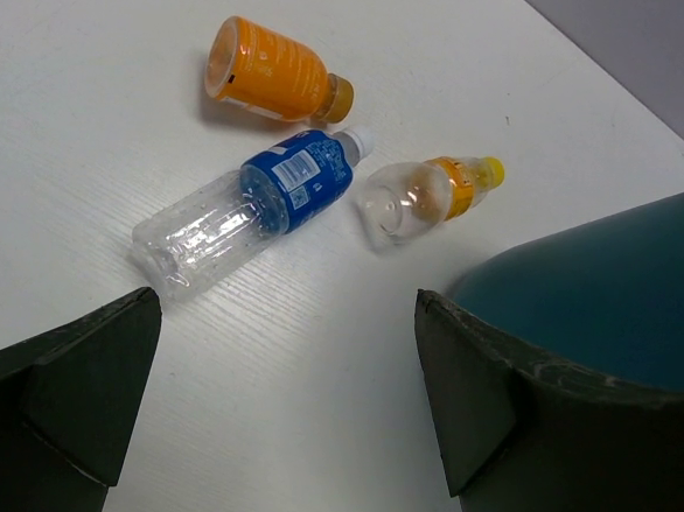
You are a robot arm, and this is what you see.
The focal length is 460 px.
Horizontally, the orange label is offset from the gripper to the right.
Along where the gripper points, the separation between its tips and the bin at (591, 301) is 6.0cm.
Measured along the approach axis, the fingertips are short of the orange bottle by 23.2cm.
The image puts the orange label at a depth of 38.9cm.
Relative to the end effector, the bin falls on the right.
